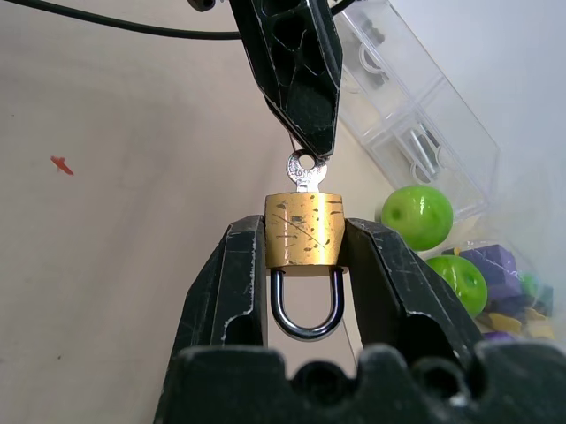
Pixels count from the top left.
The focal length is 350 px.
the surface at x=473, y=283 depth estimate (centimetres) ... 35.9
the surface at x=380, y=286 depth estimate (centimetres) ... 7.1
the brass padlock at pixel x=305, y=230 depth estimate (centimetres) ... 9.5
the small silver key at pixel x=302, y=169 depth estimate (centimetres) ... 11.6
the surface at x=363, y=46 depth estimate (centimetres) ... 42.0
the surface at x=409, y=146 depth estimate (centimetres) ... 44.3
